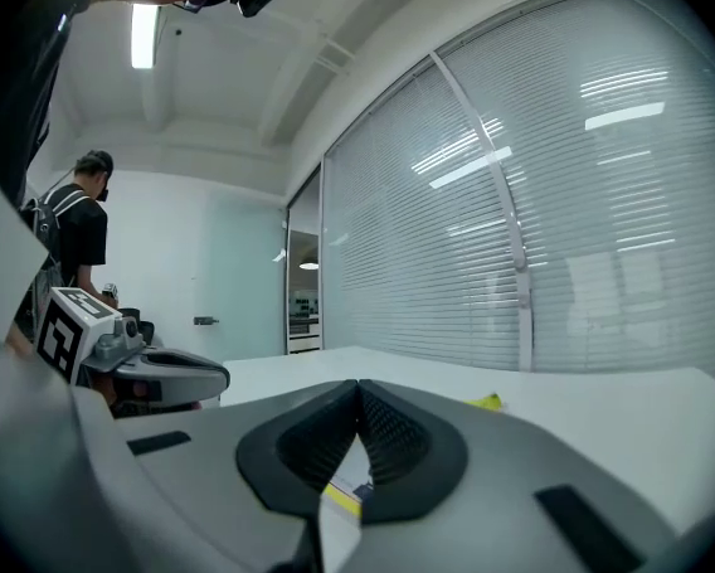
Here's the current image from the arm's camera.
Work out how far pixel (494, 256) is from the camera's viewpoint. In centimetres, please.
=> 47.3
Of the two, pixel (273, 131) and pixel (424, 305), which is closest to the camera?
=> pixel (424, 305)
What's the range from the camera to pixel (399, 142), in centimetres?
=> 76.7
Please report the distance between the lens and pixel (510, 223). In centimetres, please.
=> 42.4
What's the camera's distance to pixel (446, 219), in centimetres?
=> 59.6
